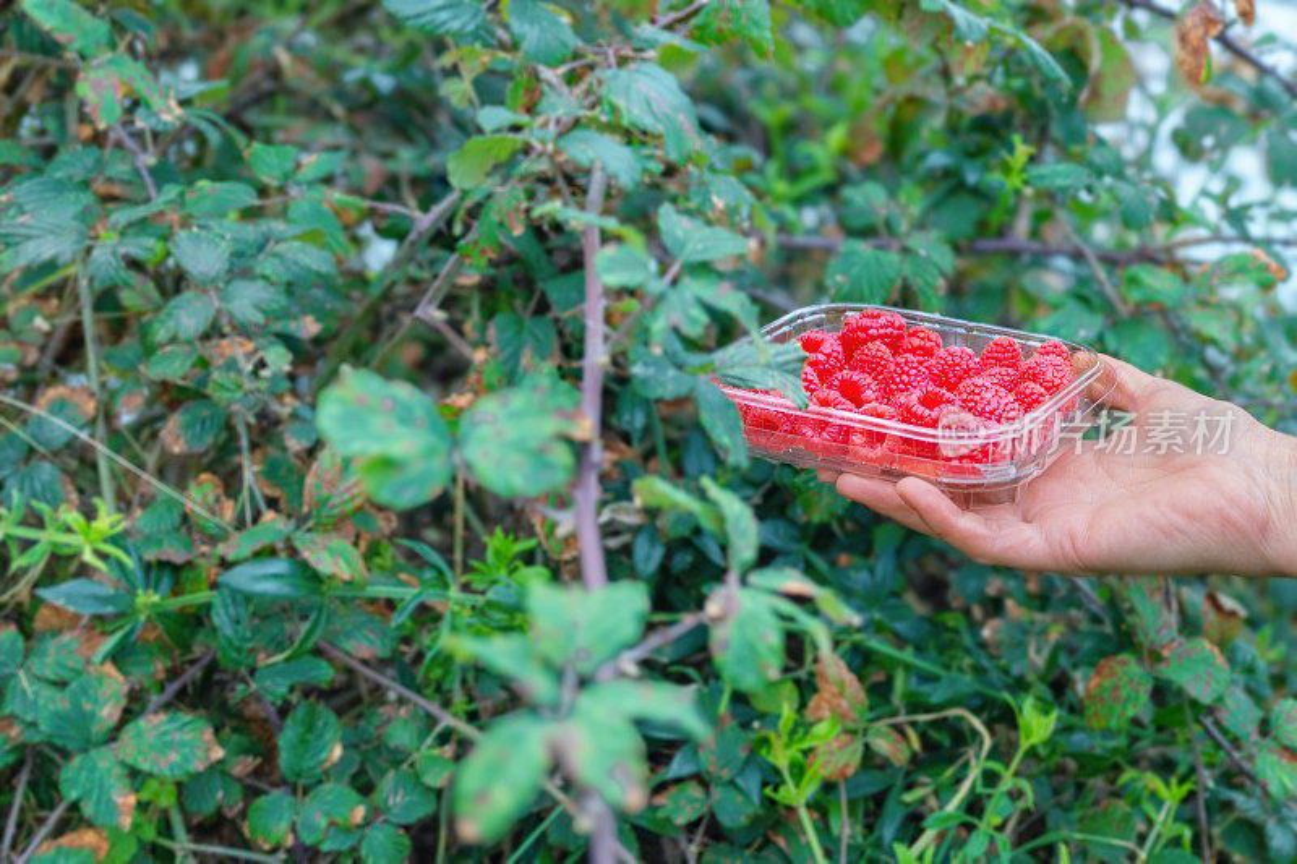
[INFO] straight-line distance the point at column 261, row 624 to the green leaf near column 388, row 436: 27.6 centimeters
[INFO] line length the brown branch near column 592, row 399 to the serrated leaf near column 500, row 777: 16.3 centimeters
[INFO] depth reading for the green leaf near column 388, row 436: 47.7 centimeters
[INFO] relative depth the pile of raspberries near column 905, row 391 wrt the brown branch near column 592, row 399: 21.4 centimeters
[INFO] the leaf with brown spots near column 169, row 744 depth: 67.1 centimeters
